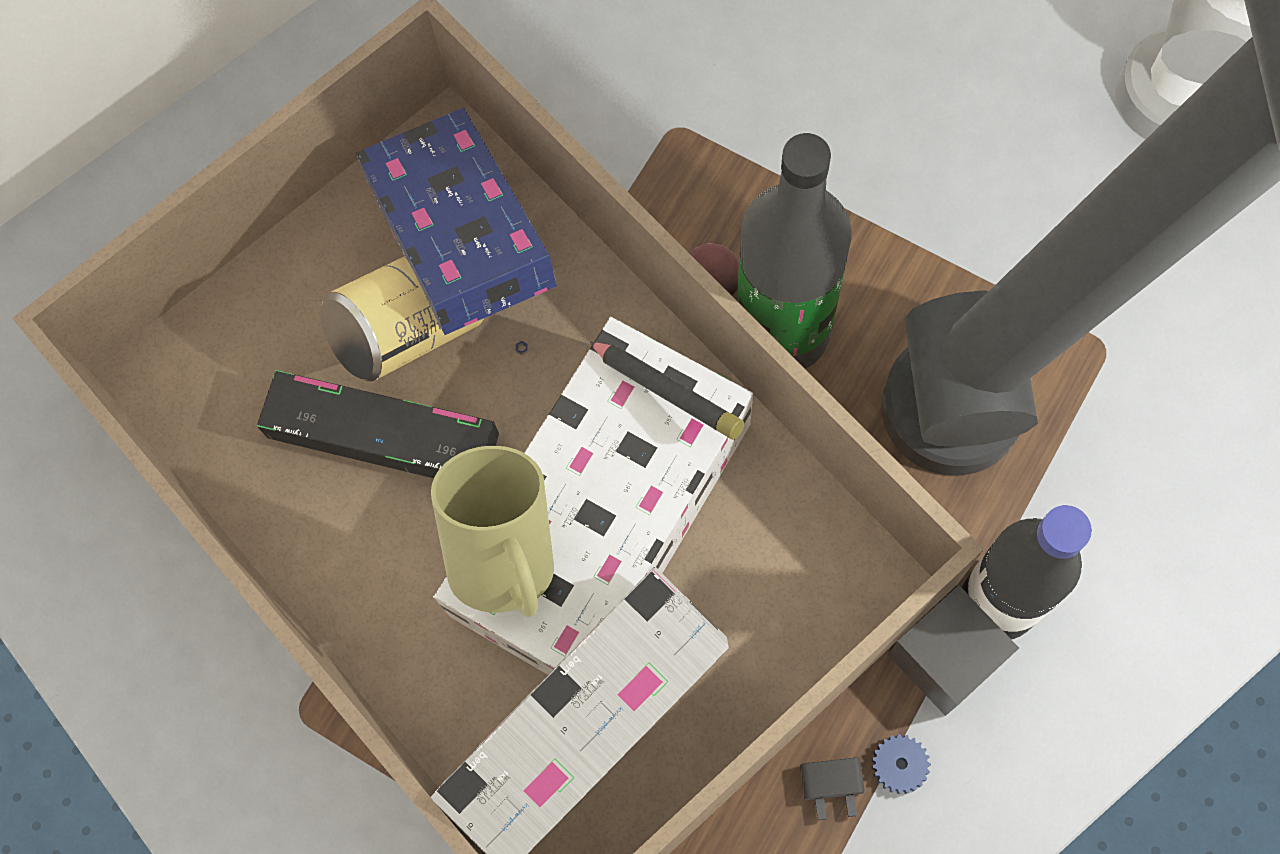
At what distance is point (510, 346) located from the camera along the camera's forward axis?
1265 millimetres

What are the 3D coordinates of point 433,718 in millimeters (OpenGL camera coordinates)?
(-154, -218, -1179)

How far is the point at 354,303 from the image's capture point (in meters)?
1.16

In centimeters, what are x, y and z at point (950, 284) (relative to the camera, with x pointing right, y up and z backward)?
(25.0, 11.5, -127.0)

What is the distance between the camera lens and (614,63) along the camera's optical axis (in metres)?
1.34

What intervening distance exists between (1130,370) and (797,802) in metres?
0.43

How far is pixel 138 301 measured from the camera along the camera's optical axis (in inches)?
49.02

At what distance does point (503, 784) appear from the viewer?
40.85 inches

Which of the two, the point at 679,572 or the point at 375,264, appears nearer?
the point at 679,572

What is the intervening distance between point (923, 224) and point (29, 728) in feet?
4.80

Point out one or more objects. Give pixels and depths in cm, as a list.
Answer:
- block (952, 650): 112.2 cm
- can (382, 322): 116.7 cm

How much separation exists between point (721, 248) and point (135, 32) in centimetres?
49.3

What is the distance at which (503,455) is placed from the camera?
3.533 ft

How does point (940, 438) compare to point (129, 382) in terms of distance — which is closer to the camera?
point (940, 438)

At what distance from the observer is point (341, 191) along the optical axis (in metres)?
1.31

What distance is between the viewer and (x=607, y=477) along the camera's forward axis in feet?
3.76

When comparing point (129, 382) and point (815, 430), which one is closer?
point (815, 430)

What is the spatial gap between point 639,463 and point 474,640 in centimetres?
19.0
